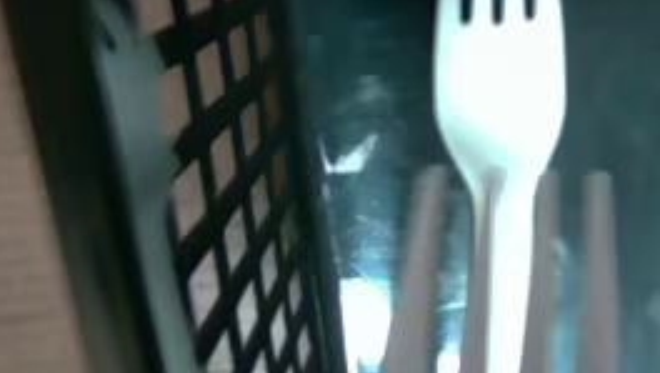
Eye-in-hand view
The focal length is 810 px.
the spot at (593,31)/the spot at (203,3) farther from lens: the spot at (593,31)
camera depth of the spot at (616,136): 16.1 centimetres
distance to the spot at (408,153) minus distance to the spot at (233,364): 4.5 centimetres
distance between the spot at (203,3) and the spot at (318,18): 4.5 centimetres
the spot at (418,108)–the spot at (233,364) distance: 6.7 centimetres
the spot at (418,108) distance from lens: 16.5 centimetres
